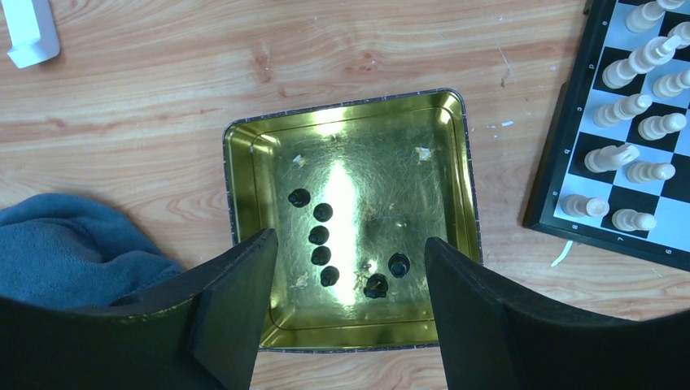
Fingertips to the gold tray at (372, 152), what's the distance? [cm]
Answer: Approx. 14.9 centimeters.
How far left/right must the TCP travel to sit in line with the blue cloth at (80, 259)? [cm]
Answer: 20.3 centimeters left.
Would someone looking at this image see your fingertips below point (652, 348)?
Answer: No.
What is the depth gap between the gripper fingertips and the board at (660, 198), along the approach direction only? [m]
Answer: Approx. 0.079 meters.
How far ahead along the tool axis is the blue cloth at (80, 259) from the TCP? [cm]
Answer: Approx. 4.6 centimeters.
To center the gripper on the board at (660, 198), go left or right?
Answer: Right.
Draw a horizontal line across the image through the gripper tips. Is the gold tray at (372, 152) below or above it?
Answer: Above.
